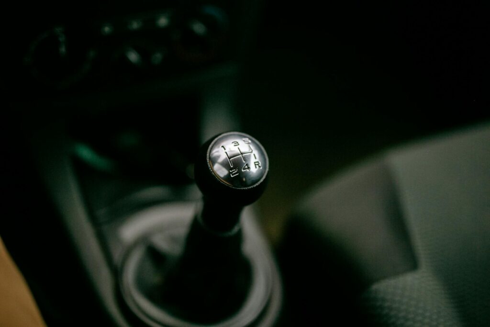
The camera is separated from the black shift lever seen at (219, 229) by 49.4 centimeters.
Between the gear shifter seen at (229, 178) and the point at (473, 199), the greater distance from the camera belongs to the point at (473, 199).
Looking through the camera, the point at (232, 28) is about 65.1 centimeters away.
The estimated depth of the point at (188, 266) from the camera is 54.5 centimeters.
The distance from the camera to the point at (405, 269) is 56.6 centimeters.
